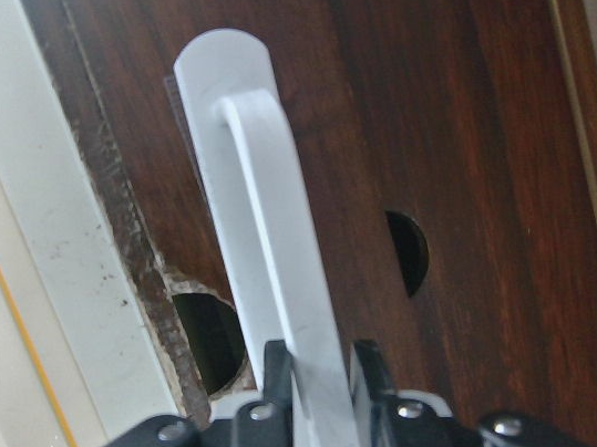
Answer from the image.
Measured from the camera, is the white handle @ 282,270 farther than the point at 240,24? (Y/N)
N
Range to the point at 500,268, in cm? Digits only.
21.7
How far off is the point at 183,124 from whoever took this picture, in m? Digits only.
0.183
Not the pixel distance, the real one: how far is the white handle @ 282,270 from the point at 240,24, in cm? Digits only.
9.9
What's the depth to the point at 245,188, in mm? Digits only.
154
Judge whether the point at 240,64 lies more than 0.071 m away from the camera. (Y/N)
Y
